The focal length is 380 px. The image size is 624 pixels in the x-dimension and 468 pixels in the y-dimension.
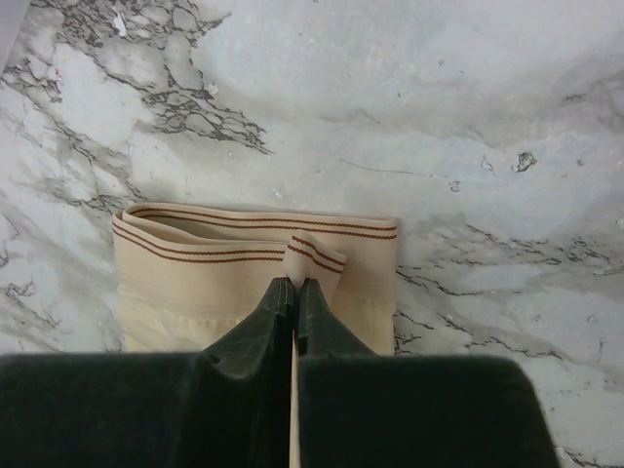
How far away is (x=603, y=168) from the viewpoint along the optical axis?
132mm

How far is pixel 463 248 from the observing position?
156mm

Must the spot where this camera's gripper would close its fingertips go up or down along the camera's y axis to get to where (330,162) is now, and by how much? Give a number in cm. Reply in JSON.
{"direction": "up", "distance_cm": 5.1}

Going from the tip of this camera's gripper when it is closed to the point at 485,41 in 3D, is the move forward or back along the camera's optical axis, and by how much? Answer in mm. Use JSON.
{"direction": "back", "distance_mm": 18}

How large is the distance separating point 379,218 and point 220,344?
0.10 metres

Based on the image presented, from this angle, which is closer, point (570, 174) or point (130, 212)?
point (570, 174)

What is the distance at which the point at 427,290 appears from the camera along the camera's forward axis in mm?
167

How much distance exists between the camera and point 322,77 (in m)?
0.15

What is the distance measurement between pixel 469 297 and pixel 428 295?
1.7cm

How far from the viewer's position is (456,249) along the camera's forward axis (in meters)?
0.16

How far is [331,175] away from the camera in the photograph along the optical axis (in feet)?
0.54

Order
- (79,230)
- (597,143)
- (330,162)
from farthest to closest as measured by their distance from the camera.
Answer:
(79,230) > (330,162) > (597,143)

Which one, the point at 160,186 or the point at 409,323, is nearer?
the point at 409,323

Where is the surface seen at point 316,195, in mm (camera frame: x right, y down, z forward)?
(1, -18, 170)

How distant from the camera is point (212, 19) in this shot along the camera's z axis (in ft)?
0.53

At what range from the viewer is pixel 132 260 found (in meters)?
0.20

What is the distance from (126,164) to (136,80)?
0.142 feet

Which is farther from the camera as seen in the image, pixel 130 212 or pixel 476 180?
pixel 130 212

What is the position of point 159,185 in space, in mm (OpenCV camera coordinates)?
(-81, -26, 198)

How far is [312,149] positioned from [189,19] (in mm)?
78

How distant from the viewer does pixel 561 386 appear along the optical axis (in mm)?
161

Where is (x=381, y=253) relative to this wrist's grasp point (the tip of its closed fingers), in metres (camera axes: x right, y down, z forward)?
(0.035, -0.012, 0.017)

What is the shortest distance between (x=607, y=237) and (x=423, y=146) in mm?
74

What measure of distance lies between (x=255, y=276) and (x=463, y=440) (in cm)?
15.7

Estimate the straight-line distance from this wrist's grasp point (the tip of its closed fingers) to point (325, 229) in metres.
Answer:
0.03

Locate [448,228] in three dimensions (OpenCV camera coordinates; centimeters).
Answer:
(5.4, -0.3, 15.6)

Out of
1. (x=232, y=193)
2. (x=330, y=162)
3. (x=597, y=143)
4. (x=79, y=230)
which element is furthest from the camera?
(x=79, y=230)
